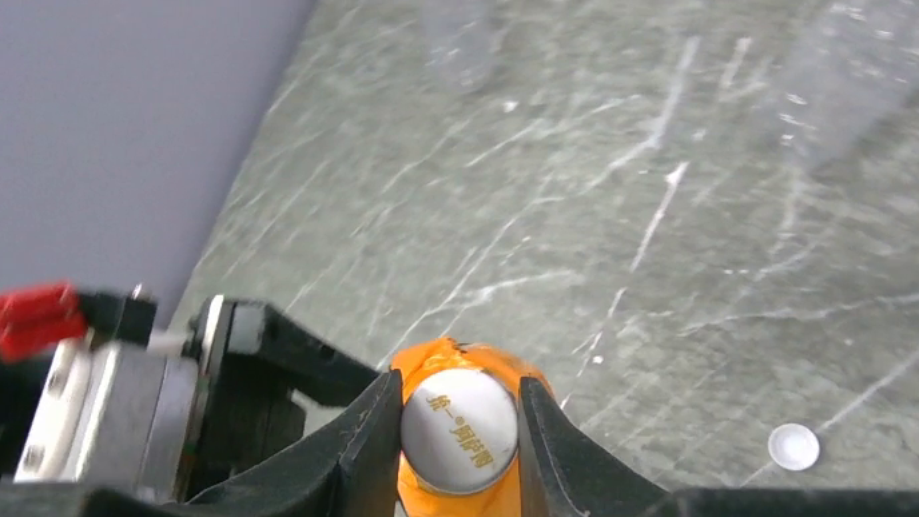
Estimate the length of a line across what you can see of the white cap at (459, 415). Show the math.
Real span ≈ 3.0 cm
Edges: (459, 369), (459, 493)
Apparent span = 493 − 369 = 124 px
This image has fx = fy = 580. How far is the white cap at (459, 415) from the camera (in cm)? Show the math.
Distance = focal length × real span ÷ apparent span = 580 × 3.0 ÷ 124 = 14.0 cm
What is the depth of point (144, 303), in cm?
16.5
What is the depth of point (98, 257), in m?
0.656
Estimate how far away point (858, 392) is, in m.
0.394
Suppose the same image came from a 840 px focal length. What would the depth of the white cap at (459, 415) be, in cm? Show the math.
Distance = focal length × real span ÷ apparent span = 840 × 3.0 ÷ 124 = 20.3 cm
